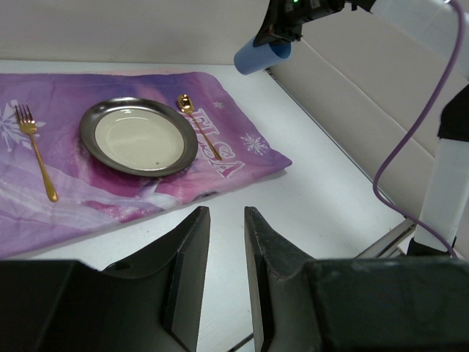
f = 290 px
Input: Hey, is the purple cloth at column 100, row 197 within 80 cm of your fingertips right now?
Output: Yes.
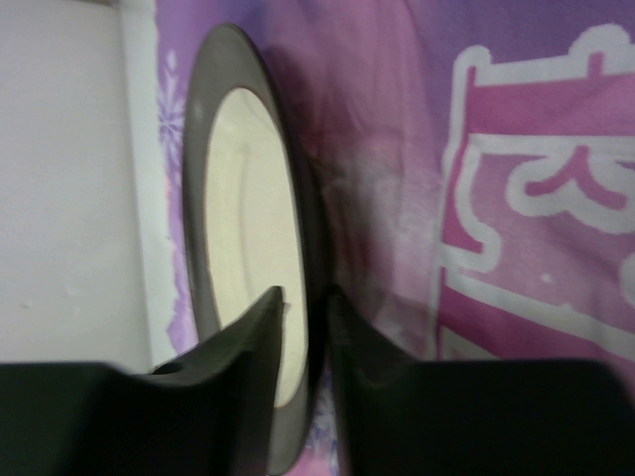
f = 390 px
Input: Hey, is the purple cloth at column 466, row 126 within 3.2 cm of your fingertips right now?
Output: No.
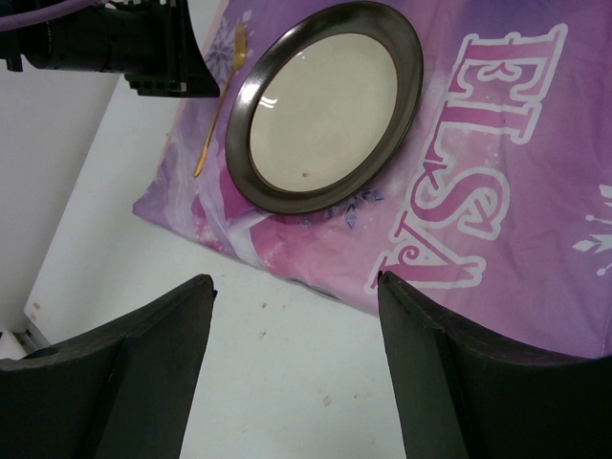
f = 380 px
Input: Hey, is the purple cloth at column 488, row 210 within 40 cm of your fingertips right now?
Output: Yes.
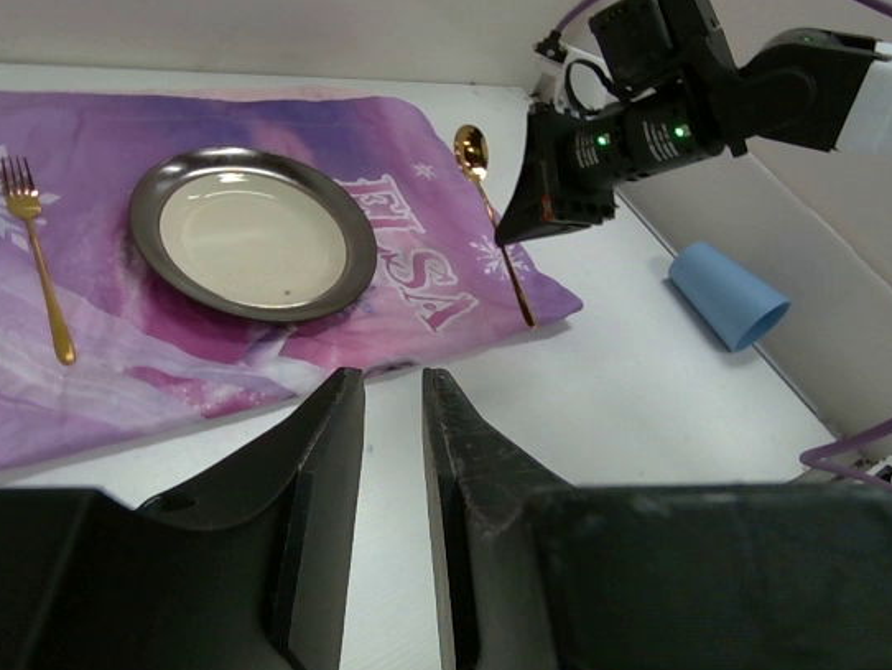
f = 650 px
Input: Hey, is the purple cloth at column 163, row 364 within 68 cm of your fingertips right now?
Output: Yes.
